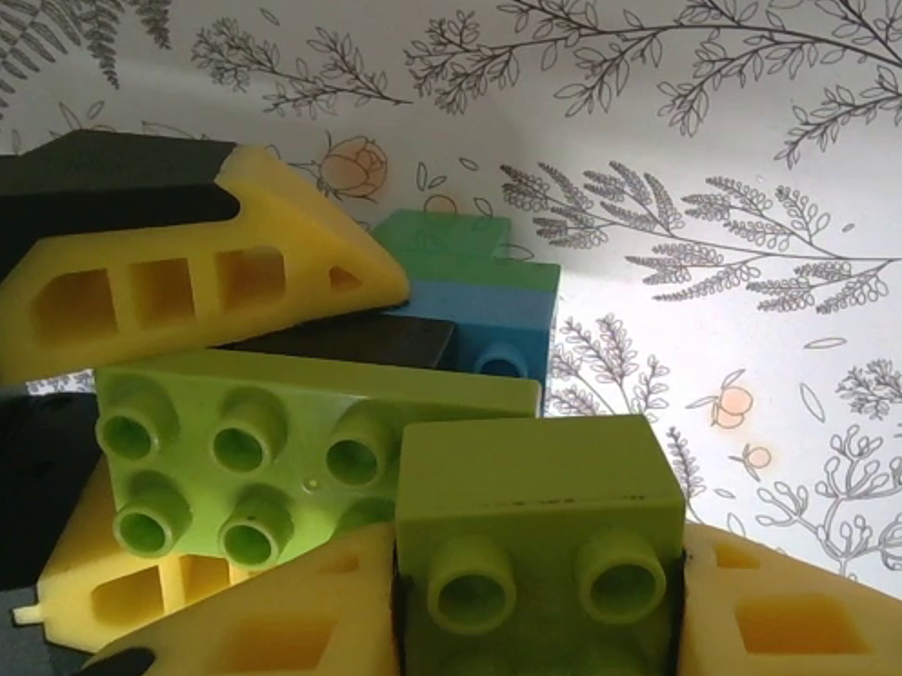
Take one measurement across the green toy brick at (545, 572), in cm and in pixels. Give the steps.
Actual span ≈ 3.2 cm
Endpoints: (399, 572), (679, 572)
Apparent span = 679 − 399 = 280 px
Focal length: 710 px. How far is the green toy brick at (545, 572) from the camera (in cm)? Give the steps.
Depth = focal length × actual span ÷ apparent span = 710 × 3.2 ÷ 280 = 8.1 cm
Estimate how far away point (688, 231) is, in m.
0.191
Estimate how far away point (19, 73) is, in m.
0.195
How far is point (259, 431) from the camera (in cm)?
9.7
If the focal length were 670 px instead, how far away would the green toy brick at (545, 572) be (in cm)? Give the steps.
Depth = focal length × actual span ÷ apparent span = 670 × 3.2 ÷ 280 = 7.7 cm
